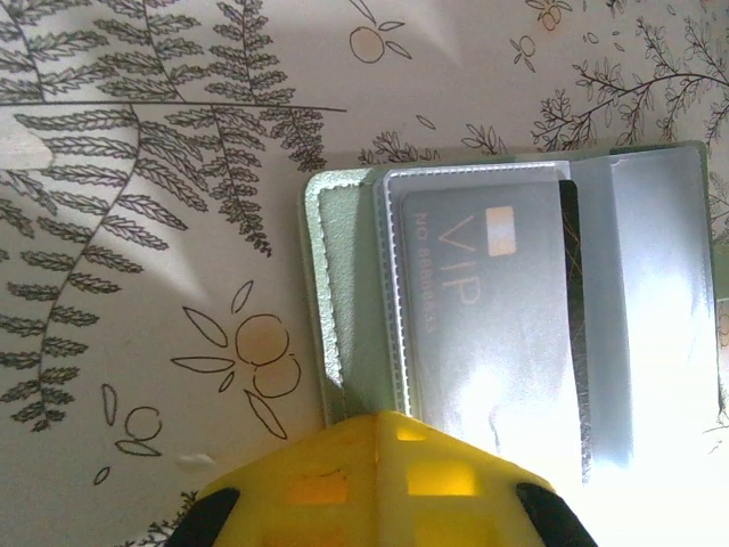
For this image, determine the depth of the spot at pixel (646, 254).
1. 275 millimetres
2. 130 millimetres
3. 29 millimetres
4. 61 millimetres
2
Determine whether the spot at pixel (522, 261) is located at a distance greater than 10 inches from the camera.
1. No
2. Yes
1
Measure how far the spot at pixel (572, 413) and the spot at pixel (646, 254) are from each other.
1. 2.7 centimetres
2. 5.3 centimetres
2
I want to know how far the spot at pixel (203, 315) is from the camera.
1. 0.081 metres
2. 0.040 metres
1
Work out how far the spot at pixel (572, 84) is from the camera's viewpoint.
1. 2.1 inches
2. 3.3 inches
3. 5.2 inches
3
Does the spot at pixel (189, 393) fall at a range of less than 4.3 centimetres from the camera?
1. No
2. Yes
1
